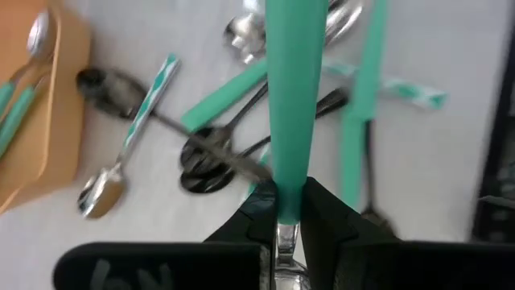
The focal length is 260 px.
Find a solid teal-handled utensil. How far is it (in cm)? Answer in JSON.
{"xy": [360, 109], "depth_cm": 22.7}
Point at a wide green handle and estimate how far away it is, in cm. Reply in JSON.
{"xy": [231, 92], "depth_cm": 24.2}
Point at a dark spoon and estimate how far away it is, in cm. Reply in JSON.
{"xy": [206, 184], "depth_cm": 24.0}
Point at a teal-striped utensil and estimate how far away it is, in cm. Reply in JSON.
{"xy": [102, 190], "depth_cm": 24.6}
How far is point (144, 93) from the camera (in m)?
0.252
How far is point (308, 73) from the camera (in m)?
0.066
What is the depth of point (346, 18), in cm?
22.8
